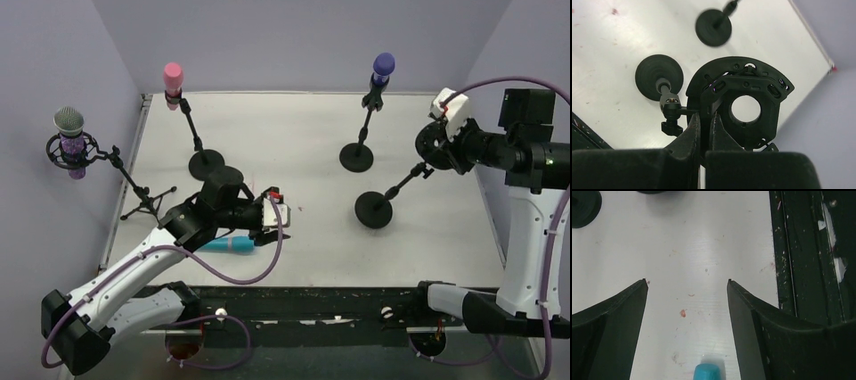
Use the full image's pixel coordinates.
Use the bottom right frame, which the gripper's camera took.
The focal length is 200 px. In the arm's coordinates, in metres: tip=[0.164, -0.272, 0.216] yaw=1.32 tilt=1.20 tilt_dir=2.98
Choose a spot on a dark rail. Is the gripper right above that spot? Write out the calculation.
Dark rail: pixel (808, 228)
Going straight down, the gripper lands at: (719, 308)
Offset right in the image ≈ 0.158 m
Offset up in the image ≈ 0.128 m
Image right, in the arm's axes = (cos(yaw), sin(yaw)) = (cos(1.32), sin(1.32)) = (0.248, 0.969)
Image up, in the arm's axes = (-sin(yaw), cos(yaw)) = (-0.969, 0.248)
Move = offset right × image right + offset up × image up = 0.158 × (0.248, 0.969) + 0.128 × (-0.969, 0.248) = (-0.085, 0.185) m
New position = tip + move = (0.164, -0.272) + (-0.085, 0.185) = (0.079, -0.087) m
Distance to move = √((-0.085)² + 0.185²) = 0.204 m
Lined up (within 0.02 m)? 0.204 ≥ 0.02, so no
